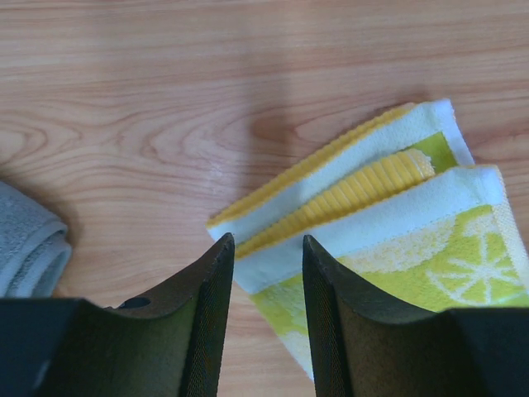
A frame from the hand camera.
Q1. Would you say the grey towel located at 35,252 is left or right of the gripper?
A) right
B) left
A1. B)

